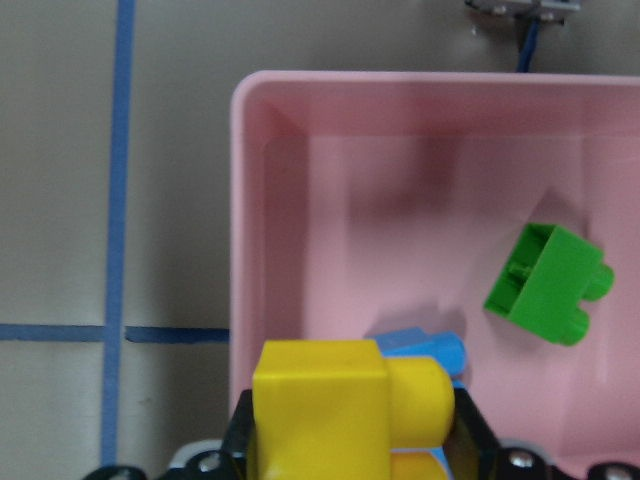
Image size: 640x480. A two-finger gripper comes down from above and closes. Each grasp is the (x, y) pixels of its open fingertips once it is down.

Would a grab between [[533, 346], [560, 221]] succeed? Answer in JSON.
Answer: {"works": true}

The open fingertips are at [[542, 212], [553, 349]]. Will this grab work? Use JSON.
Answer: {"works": true}

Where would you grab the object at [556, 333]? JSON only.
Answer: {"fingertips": [[495, 258], [596, 312]]}

